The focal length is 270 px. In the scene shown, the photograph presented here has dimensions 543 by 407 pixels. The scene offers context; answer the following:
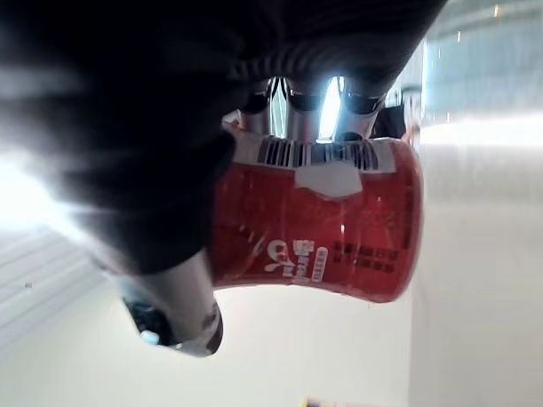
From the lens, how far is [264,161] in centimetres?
10.6

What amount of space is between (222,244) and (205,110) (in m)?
0.053

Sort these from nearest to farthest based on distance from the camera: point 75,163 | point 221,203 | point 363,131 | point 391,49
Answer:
1. point 75,163
2. point 391,49
3. point 221,203
4. point 363,131

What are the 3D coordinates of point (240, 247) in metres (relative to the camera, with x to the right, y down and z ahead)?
(-0.011, 0.016, 0.096)

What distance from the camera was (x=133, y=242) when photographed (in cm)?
6.2

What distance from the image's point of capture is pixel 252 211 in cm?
9.7

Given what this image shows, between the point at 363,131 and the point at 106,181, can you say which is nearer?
the point at 106,181

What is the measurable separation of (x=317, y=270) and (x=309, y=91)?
8.1cm

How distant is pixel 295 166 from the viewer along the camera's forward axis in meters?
0.105

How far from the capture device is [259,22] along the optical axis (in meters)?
0.057

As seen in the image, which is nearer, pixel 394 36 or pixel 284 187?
pixel 394 36

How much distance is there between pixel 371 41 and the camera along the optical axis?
7.0 centimetres

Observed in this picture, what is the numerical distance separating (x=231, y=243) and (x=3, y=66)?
0.071 metres

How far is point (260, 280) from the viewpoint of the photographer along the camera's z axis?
10.1cm

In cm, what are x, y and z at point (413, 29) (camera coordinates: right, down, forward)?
(3.5, -4.2, 6.8)

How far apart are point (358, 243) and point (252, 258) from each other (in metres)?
0.038

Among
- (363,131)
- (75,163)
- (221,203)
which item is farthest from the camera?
(363,131)

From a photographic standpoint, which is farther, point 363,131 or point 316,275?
point 363,131

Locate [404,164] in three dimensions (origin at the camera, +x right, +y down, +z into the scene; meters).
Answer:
(0.051, -0.015, 0.105)

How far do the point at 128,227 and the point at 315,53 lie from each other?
2.47 inches

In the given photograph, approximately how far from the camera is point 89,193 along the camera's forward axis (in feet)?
0.176

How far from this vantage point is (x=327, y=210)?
3.85 inches
